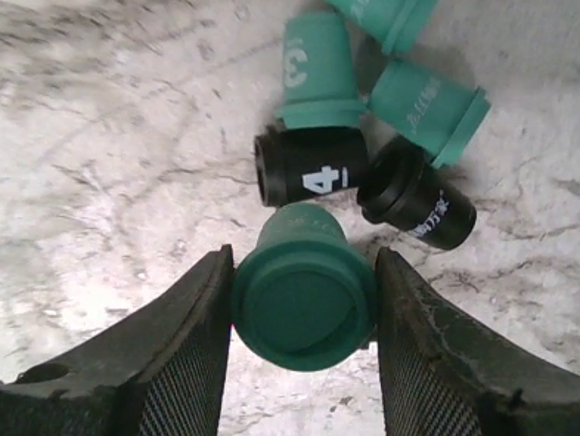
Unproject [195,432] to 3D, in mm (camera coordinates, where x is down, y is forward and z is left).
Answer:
(36, 99, 16)

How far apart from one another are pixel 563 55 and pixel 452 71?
0.048 m

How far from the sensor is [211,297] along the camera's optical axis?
0.113 meters

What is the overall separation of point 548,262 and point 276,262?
178 mm

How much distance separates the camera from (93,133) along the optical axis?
260 millimetres

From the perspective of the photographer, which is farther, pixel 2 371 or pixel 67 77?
pixel 2 371

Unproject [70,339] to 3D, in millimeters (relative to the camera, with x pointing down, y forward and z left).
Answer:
(58, 284, 106)

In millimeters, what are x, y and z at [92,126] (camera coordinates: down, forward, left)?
(-41, 259, 88)

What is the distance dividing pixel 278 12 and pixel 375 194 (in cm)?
8.8

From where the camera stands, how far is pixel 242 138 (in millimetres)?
257

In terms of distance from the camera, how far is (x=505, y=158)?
253 mm

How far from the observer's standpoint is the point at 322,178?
0.230 m

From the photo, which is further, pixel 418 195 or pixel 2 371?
pixel 2 371

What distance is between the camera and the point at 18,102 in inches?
10.17

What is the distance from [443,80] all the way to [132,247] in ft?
0.514

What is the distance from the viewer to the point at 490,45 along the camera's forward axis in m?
0.241

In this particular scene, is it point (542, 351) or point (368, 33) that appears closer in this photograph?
point (368, 33)

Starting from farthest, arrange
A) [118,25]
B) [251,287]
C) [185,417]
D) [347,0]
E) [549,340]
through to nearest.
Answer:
1. [549,340]
2. [118,25]
3. [347,0]
4. [251,287]
5. [185,417]

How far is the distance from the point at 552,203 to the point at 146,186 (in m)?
0.183

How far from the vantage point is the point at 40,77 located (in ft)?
0.837

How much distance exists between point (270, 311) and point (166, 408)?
0.057 metres

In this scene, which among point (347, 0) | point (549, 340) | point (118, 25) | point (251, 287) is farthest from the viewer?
point (549, 340)

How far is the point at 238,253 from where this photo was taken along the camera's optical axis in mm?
270
